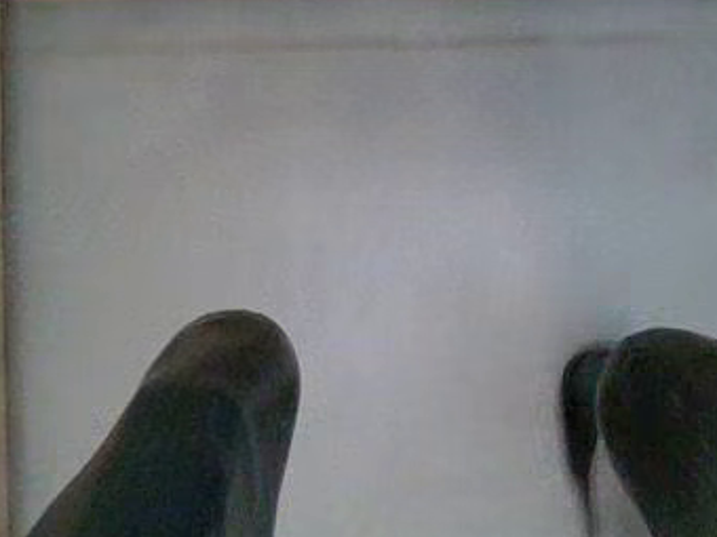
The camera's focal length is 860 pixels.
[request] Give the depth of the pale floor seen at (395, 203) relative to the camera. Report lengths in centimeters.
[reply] Around 66.2 cm.
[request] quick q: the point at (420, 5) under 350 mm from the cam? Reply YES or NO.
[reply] NO.
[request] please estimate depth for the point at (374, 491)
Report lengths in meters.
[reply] That's 0.670 m.
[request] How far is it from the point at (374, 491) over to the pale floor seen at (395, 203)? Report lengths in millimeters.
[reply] It's about 227 mm.
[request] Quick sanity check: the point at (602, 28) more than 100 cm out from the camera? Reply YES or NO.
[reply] NO.
